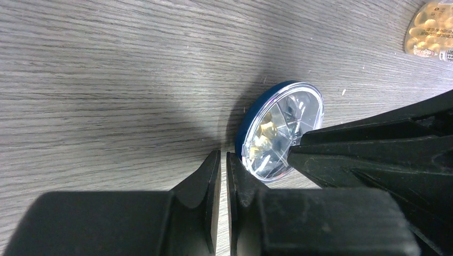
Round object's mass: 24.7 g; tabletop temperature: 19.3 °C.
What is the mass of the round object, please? 24.7 g
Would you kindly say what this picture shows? It shows dark gripper fingers near a round, blue-rimmed object on a grey wood-grain surface, with a black shape at the right and a container of yellowish contents in the corner.
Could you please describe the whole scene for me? A close-up view shows a grey wood-grain surface with dark gripper fingers along the bottom edge. A round, blue-rimmed object with a shiny, clear-looking face is tilted up beside a black shape that reaches in from the right. Part of a container with golden-yellow contents is visible in the top right corner.
how much do we shift the wrist sideways to center the fingers on the amber bottle at 430,28
[centimetres] Roughly is fine. 19 cm to the right
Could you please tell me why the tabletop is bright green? The tabletop is actually grey with a wood-grain pattern, not bright green.
